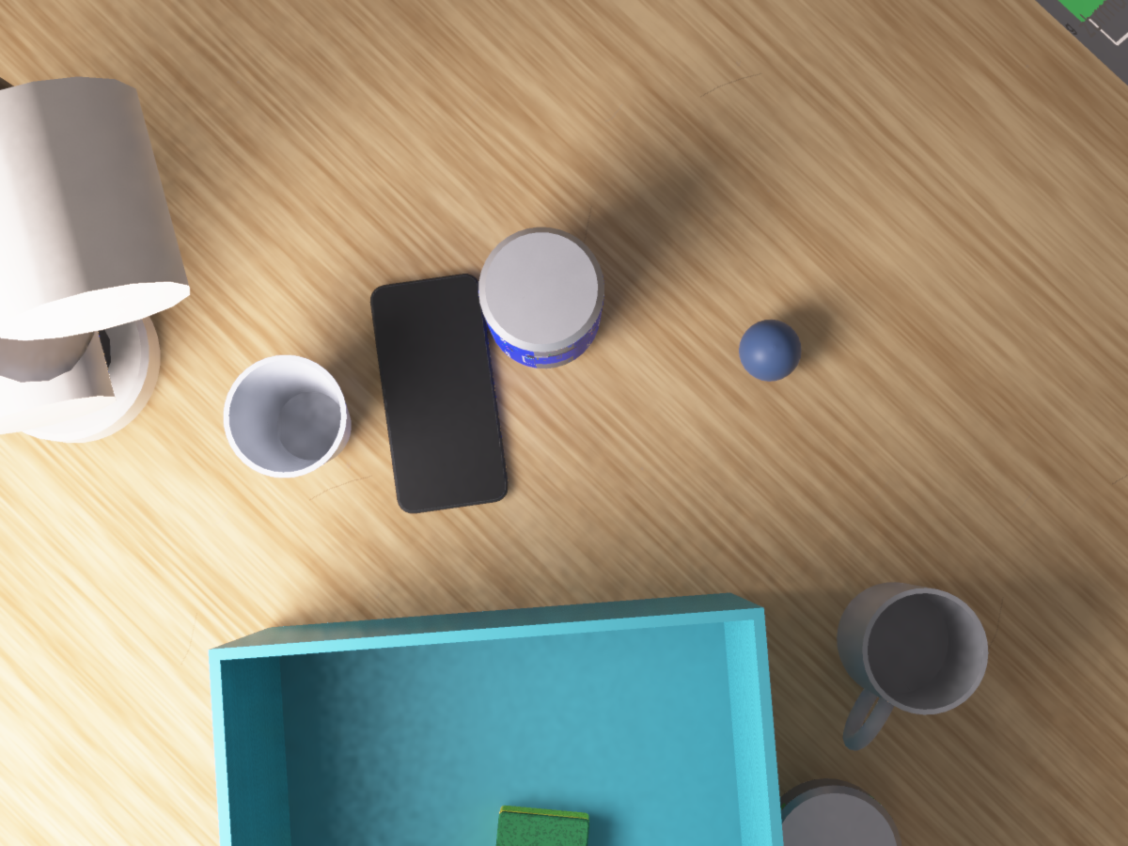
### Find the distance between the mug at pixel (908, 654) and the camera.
99.2 cm.

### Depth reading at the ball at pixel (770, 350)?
96.9 cm.

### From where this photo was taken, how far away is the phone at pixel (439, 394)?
99.9 cm.

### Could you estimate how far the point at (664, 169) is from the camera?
101.6 cm.

